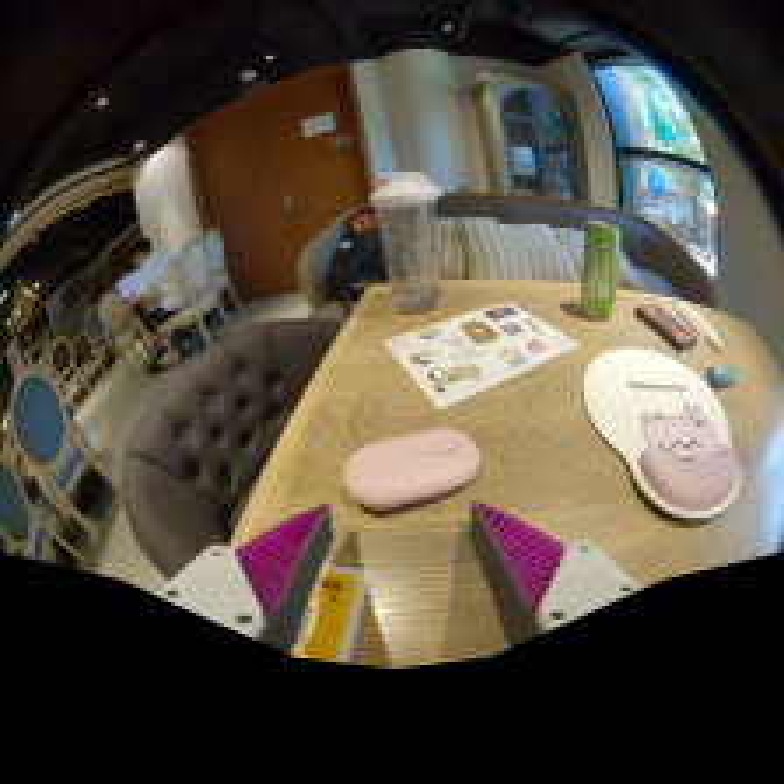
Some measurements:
Depth of the pale pink computer mouse @ (x=397, y=470) from the viewer? [inches] Digits only. 8.7
Can u tell how long the pale pink computer mouse @ (x=397, y=470) is
[inches] Digits only. 4.1
